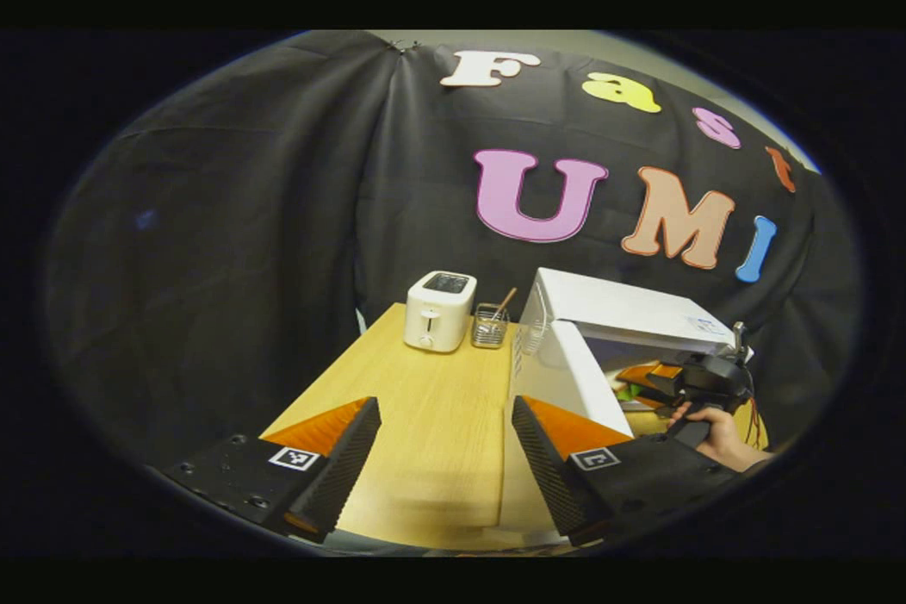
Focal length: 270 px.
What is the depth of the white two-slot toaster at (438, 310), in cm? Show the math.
True size ≈ 12.9 cm
Edges: (406, 303), (468, 317)
Apparent size = √((468 − 406)² + (317 − 303)²) = 64 px
Distance = focal length × true size ÷ apparent size = 270 × 12.9 ÷ 64 = 54.4 cm
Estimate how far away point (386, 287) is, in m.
0.778
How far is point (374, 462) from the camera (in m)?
0.297
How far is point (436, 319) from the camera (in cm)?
53.9
